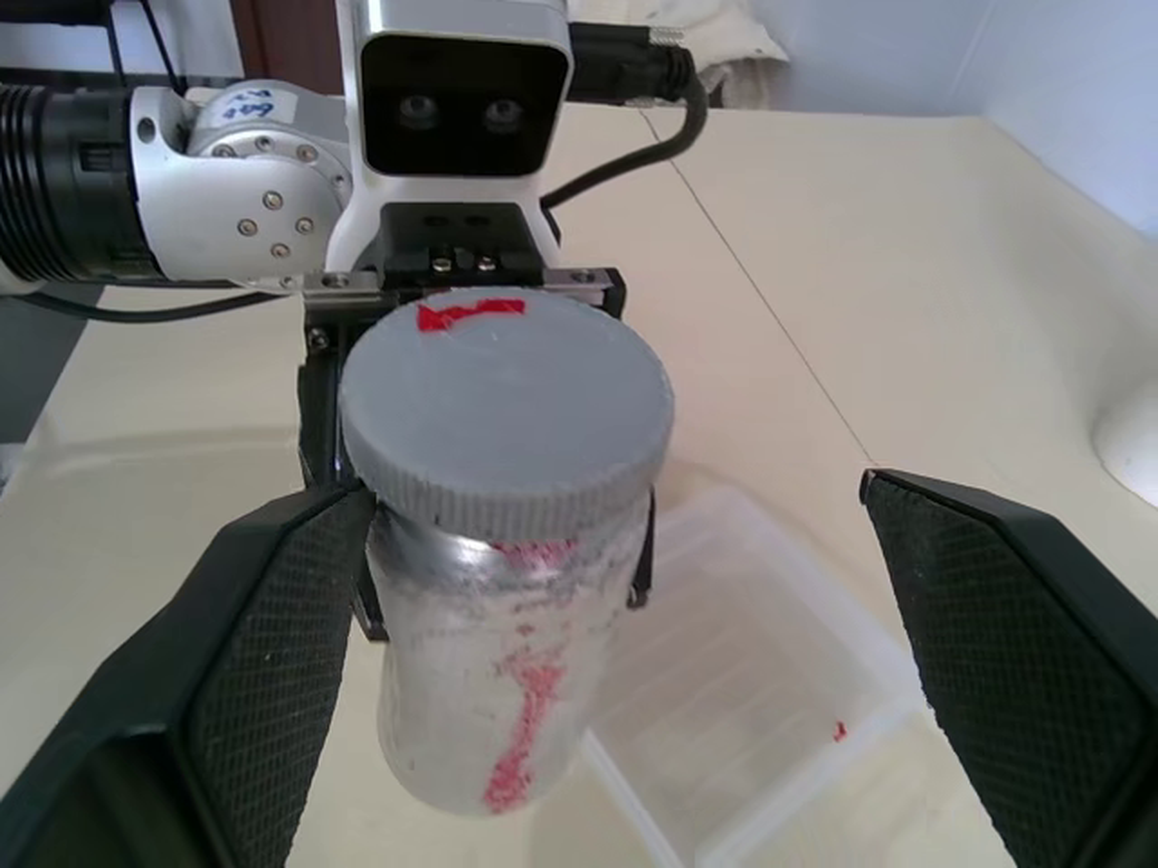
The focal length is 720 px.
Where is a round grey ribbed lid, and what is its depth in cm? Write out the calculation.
Pixel: (509, 415)
Edges: (342, 415), (672, 415)
Size in the image = 672 - 342 = 330 px
Physical size ≈ 4.5 cm
Depth = focal length * physical size / size in the image = 720 * 4.5 / 330 = 9.8 cm
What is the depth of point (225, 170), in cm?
20.5
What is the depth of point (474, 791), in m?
0.13
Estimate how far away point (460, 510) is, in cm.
8.9
